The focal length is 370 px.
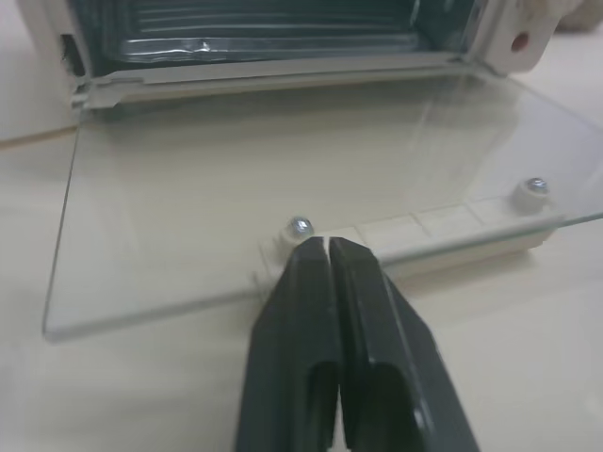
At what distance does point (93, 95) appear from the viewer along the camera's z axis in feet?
0.604

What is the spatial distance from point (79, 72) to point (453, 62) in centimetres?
22.5

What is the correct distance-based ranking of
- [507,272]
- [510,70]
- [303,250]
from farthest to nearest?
[510,70], [507,272], [303,250]

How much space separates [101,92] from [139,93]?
0.064 ft

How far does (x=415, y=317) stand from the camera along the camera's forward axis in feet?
0.218

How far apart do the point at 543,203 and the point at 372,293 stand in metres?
0.120

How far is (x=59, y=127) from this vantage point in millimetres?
205

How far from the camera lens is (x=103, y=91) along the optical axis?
184mm

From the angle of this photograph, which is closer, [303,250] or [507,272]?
[303,250]

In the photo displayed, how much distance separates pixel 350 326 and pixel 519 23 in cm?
25.7

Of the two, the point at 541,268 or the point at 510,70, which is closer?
the point at 541,268

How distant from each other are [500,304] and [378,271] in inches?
3.34

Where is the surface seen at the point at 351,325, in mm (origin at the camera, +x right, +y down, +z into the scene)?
(9, 17, 64)

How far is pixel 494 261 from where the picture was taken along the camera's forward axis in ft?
0.473

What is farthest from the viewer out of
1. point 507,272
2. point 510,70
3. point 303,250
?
point 510,70

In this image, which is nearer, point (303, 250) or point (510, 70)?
point (303, 250)

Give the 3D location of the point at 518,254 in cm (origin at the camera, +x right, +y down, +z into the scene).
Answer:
(8.7, 1.1, 14.8)

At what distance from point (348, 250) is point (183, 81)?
0.149 meters

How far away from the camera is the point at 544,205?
15.0 cm

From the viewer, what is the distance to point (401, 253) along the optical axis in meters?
0.126

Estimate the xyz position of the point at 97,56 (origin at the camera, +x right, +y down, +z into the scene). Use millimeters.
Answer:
(-102, -86, 184)

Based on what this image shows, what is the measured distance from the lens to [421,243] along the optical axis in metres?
0.129

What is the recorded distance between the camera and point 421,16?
27.6 cm
